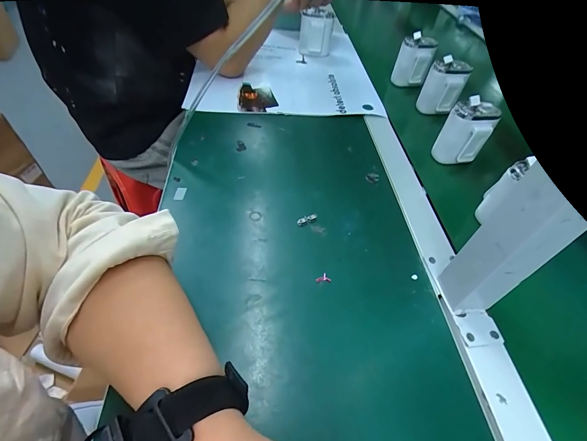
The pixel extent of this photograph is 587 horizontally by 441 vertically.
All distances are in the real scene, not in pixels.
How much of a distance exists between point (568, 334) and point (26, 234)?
510mm

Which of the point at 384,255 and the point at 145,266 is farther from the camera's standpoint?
the point at 384,255

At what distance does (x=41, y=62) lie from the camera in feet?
2.074

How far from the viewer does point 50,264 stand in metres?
0.222

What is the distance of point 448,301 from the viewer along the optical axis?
0.304m

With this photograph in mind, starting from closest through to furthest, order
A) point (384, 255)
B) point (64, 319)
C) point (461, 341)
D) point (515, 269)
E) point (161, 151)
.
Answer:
point (64, 319)
point (515, 269)
point (461, 341)
point (384, 255)
point (161, 151)

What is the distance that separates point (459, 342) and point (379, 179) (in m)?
0.222

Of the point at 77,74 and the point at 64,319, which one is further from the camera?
the point at 77,74

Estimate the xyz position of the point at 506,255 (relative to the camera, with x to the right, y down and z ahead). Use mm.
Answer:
(162, 27, 235)

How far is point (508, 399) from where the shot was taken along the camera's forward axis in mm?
256

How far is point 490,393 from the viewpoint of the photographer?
0.846 feet

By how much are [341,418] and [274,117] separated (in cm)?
42.4

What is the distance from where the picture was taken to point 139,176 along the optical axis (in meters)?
0.752

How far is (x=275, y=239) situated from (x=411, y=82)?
46.8 cm

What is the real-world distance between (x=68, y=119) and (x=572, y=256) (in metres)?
2.417

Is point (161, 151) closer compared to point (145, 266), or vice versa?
point (145, 266)

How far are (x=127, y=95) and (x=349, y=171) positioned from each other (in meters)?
0.456

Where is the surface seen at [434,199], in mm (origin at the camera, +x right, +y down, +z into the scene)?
(224, -34, 493)

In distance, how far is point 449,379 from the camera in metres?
0.262

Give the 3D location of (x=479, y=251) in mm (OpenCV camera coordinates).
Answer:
(159, 27, 264)

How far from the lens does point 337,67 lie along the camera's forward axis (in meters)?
0.646

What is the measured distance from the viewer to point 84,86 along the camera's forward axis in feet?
1.918

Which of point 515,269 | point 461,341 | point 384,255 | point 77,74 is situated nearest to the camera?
point 515,269
